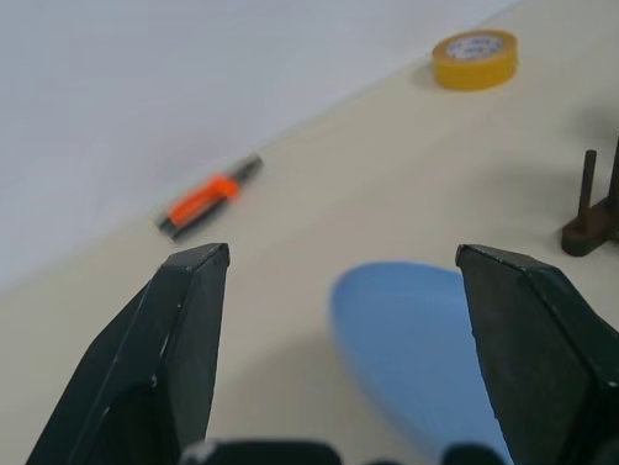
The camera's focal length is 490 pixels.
Which is at less depth: the spot at x=502, y=285 or the spot at x=228, y=144? Answer: the spot at x=502, y=285
camera to the spot at x=458, y=62 longer than camera to the spot at x=461, y=230? Answer yes or no. Answer: yes
If I'm looking through this camera, how far away is the spot at x=527, y=77 in mm? No need to be exact. Answer: 606 millimetres
How much is the distance from the spot at x=210, y=276 to the spot at x=502, y=285 in mm? No need to be exact. Answer: 51 millimetres
Out of the spot at x=210, y=276 and the spot at x=95, y=238, which is closer in? Answer: the spot at x=210, y=276
